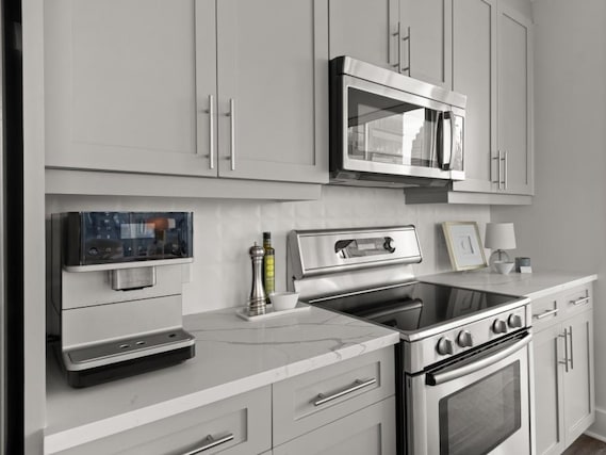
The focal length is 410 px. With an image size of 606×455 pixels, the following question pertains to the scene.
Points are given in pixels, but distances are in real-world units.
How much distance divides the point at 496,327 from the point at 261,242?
1.00 metres

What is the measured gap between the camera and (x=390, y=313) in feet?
5.17

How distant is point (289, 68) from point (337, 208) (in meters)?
0.76

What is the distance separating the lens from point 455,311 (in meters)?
1.58

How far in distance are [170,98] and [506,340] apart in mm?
1540

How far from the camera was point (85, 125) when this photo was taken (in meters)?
1.01

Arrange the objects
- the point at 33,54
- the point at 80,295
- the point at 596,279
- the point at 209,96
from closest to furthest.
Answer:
the point at 33,54 < the point at 80,295 < the point at 209,96 < the point at 596,279

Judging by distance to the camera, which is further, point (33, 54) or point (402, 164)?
point (402, 164)

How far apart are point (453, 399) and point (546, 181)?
1715mm

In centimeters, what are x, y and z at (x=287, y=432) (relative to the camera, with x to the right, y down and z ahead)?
(-4, 53, 105)

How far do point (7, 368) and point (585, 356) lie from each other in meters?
2.57

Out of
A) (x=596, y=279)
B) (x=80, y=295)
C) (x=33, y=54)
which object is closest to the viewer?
(x=33, y=54)

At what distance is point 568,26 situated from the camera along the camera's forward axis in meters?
2.37

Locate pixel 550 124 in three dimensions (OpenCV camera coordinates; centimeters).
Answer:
(152, -64, 245)

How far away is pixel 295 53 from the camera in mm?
1402

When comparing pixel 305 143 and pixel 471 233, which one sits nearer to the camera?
pixel 305 143

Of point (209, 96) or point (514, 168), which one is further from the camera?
point (514, 168)

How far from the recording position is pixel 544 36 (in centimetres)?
248

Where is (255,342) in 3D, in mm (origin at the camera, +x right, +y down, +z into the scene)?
(-141, 341, 1213)

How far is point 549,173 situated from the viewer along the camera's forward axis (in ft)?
8.07

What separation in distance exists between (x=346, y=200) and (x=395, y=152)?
0.42m

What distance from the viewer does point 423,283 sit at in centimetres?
216

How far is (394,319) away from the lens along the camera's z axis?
58.8 inches
